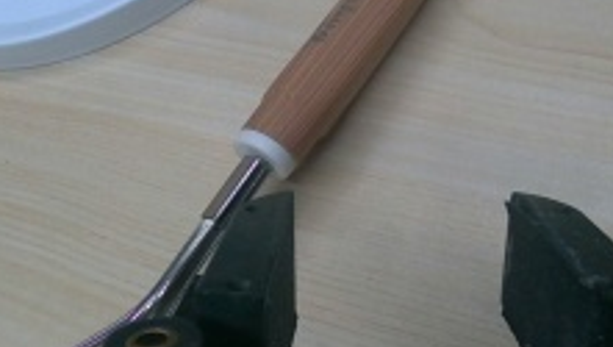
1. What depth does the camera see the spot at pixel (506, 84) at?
I'd say 16.7 centimeters.
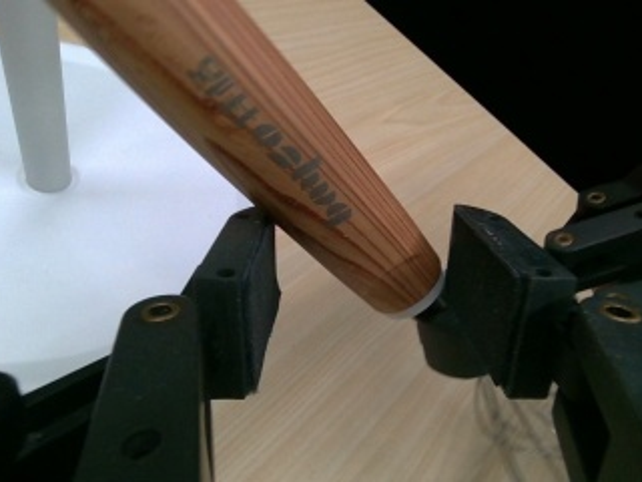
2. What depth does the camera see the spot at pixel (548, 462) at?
I'd say 23.9 centimeters.
